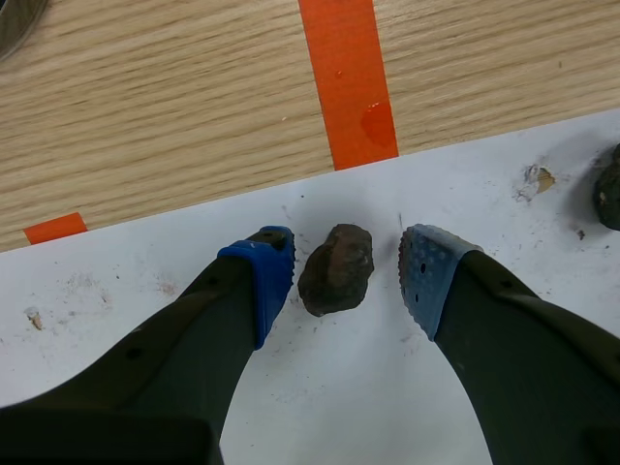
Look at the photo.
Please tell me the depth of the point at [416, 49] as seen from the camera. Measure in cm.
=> 10.7
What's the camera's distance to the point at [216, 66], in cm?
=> 10.8
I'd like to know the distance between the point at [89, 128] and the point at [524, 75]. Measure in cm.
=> 12.9
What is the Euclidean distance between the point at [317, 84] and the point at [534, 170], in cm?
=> 7.1
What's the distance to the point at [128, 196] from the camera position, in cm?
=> 11.9
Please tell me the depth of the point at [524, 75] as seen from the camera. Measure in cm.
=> 10.9
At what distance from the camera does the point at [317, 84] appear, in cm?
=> 11.0
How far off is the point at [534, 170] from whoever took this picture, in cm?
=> 11.6
